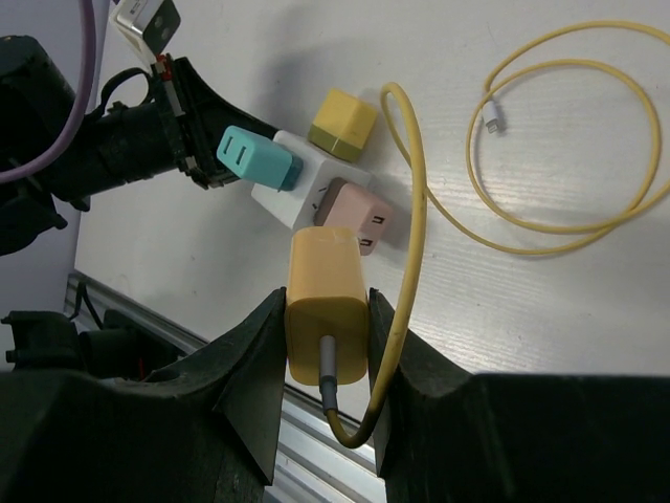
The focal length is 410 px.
Okay, the surface at (570, 194) versus the surface at (43, 211): which one's closer to the camera?
1) the surface at (43, 211) 2) the surface at (570, 194)
2
What's the spatial distance between the surface at (478, 327) and the surface at (359, 107)?
1) 45 millimetres 2) 89 millimetres 3) 23 millimetres 4) 176 millimetres
4
What distance separates the surface at (52, 72) from the camera?
1) 72 millimetres 2) 142 millimetres 3) 282 millimetres
3
